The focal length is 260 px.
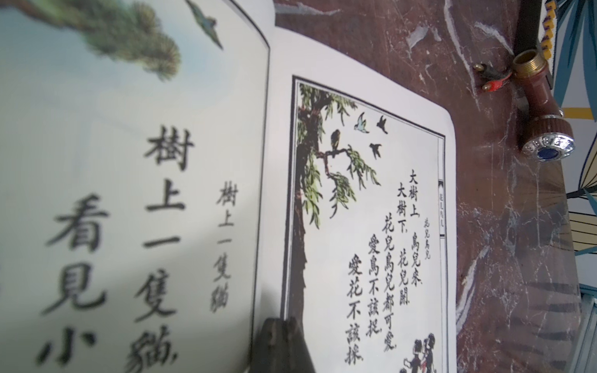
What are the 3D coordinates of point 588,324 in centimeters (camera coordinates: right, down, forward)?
(45.0, 20.1, 45.1)

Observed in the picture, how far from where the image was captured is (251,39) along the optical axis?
85 mm

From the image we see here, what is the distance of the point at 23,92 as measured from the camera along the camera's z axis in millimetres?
44

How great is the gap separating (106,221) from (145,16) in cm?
4.5

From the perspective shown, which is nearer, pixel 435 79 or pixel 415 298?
pixel 415 298

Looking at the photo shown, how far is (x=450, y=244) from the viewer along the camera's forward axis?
0.185m

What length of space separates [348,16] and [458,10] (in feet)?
0.477

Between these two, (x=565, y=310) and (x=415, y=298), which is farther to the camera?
(x=565, y=310)

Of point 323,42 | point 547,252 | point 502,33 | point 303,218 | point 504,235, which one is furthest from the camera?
point 547,252

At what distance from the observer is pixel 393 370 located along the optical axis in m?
0.137

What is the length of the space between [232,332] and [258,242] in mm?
26

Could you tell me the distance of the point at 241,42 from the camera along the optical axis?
80 mm

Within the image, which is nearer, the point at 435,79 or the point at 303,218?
the point at 303,218

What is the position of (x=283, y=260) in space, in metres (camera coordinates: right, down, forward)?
(-0.006, 0.026, 0.098)

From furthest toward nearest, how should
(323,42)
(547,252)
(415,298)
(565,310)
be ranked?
(565,310) → (547,252) → (415,298) → (323,42)

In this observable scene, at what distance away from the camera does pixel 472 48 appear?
0.240m

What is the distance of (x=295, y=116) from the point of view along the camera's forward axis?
0.108 metres

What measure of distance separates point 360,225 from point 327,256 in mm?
24

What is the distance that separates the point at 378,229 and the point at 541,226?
1.042 ft

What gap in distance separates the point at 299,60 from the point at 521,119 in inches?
12.49

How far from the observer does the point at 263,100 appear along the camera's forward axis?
93mm

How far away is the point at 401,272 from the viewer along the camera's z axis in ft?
0.473

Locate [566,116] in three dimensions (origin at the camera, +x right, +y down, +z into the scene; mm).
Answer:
(431, -107, 455)
